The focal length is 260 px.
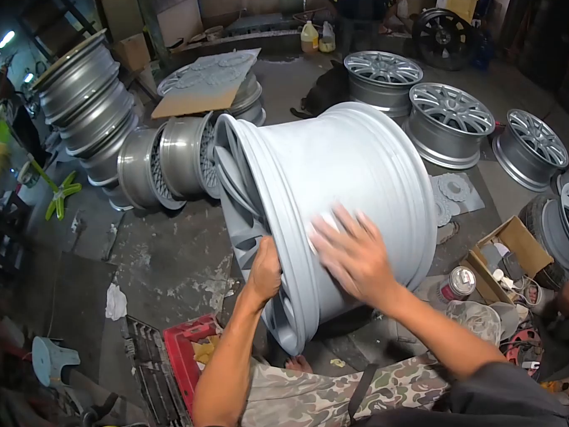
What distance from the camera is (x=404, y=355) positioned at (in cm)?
70.5

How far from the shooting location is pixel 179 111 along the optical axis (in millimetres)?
936

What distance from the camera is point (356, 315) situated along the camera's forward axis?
2.509 feet

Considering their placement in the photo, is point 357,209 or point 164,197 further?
point 164,197

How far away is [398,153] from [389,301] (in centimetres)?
26.4

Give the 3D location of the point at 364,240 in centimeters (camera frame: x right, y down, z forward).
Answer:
(11.6, 3.9, 36.1)

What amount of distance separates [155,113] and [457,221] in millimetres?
1418

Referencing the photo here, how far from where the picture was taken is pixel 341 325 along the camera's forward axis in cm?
76.2

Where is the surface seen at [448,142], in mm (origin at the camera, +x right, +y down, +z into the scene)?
(812, -367, 1066)

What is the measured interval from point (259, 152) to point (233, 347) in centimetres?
29.1

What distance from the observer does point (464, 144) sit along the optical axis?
108.6 centimetres

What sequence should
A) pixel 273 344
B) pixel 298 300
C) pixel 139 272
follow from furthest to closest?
pixel 139 272, pixel 273 344, pixel 298 300

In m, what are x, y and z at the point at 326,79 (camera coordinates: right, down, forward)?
(0.259, -0.917, 1.568)

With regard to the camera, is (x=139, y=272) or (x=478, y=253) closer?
(x=478, y=253)

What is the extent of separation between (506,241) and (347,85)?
1319 mm

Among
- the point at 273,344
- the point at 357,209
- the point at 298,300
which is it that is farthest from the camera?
the point at 273,344

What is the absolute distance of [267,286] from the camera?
349mm

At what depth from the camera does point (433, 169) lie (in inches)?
42.78

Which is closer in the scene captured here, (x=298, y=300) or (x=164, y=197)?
(x=298, y=300)

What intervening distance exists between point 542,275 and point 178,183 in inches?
63.70

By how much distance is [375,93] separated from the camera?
1.290 meters

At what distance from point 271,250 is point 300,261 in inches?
1.66

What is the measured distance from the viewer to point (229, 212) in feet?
2.552
